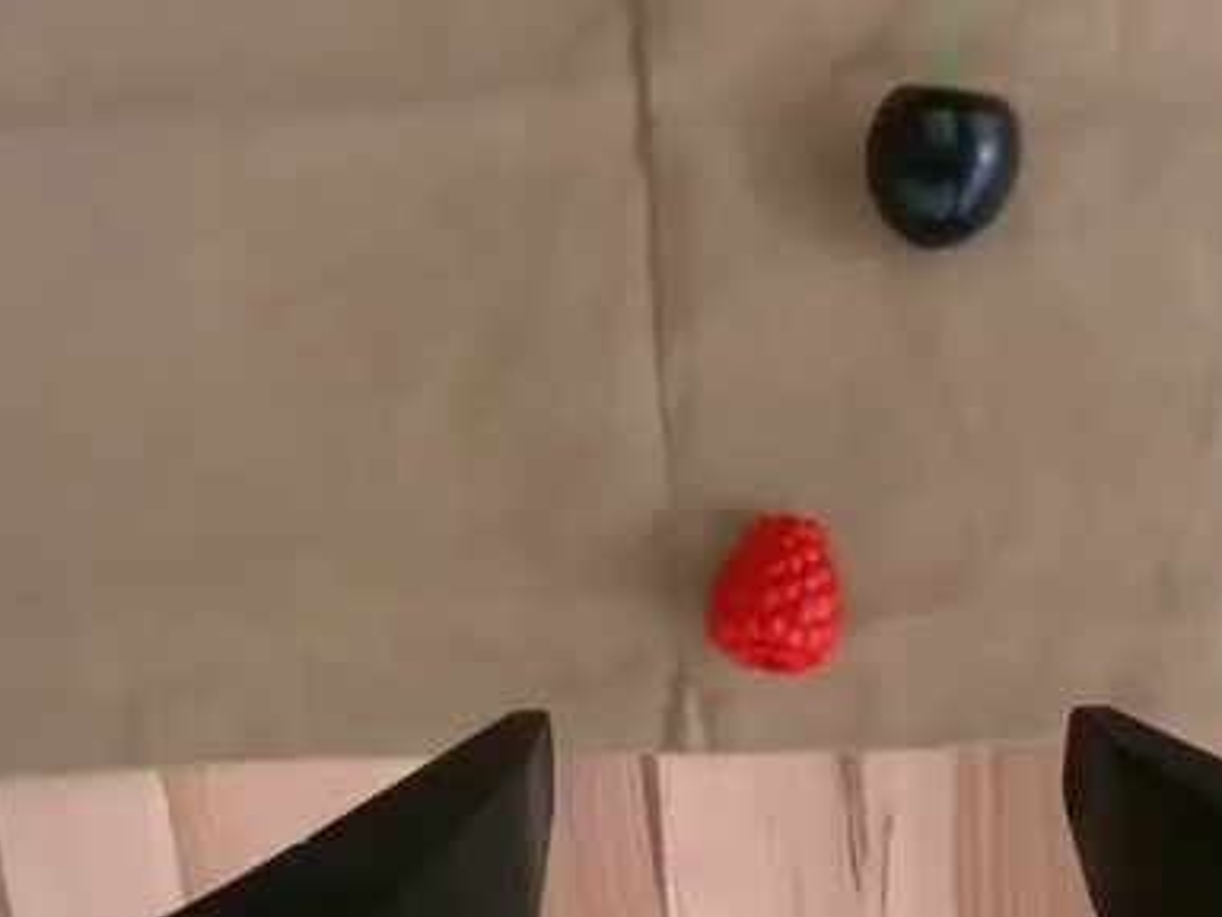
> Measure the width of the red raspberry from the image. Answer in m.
0.022 m
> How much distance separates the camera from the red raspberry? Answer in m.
0.174 m
